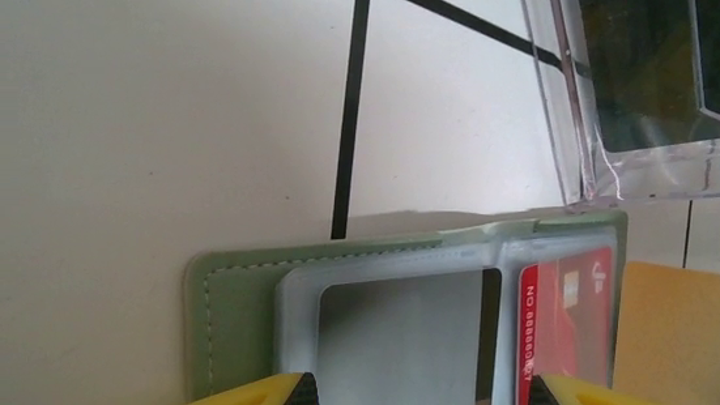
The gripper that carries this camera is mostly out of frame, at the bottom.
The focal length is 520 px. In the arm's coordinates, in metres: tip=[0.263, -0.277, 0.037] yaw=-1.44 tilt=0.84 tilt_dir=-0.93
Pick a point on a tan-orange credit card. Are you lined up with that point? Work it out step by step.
Tan-orange credit card: at (680, 341)
Going straight down, the gripper lands at: (347, 362)
Error right in the image ≈ 0.110 m
Error up in the image ≈ -0.015 m, ignoring height (the point only appears above the landing spot because of the viewpoint)
Image right, in the arm's axes = (cos(yaw), sin(yaw)) = (cos(-1.44), sin(-1.44)) = (0.130, -0.991)
Image up, in the arm's axes = (-sin(yaw), cos(yaw)) = (0.991, 0.130)
Move = error right * image right + error up * image up = 0.110 * (0.130, -0.991) + (-0.015) * (0.991, 0.130) = (-0.001, -0.111) m
New position = tip + move = (0.263, -0.277) + (-0.001, -0.111) = (0.262, -0.388) m
Distance to move = sqrt((-0.001)^2 + (-0.111)^2) = 0.111 m
Lined up (within 0.02 m)? 0.111 >= 0.02, so no
